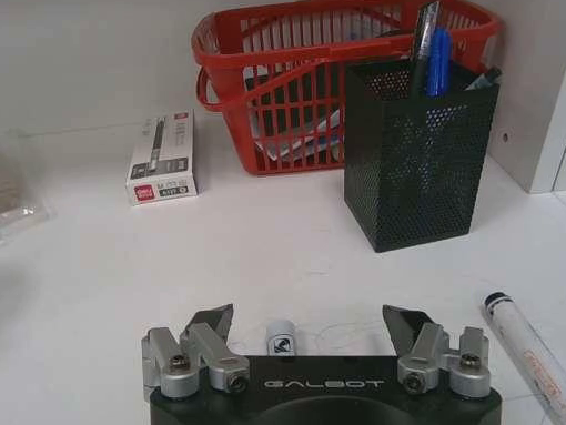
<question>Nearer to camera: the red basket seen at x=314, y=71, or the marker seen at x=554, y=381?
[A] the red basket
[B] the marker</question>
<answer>[B]</answer>
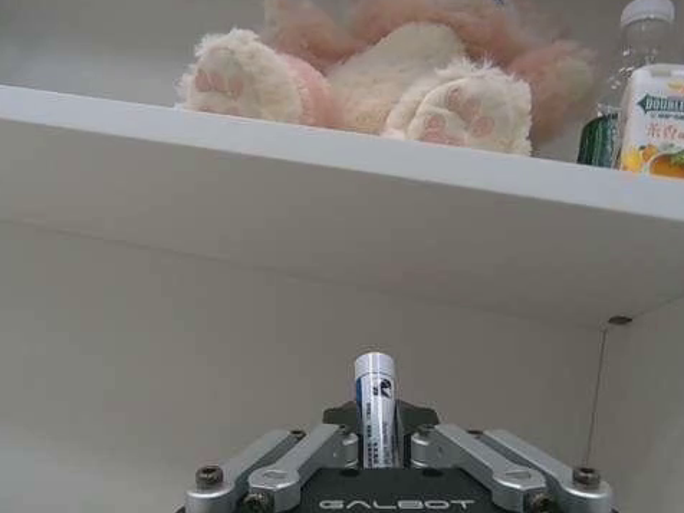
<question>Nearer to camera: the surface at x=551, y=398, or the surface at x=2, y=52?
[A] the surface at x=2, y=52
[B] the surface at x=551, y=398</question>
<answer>[B]</answer>
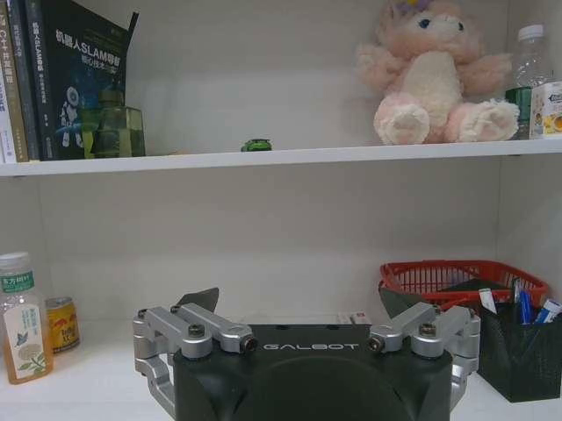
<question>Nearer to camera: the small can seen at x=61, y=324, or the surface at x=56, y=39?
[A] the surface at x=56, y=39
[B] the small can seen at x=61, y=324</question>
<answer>[A]</answer>
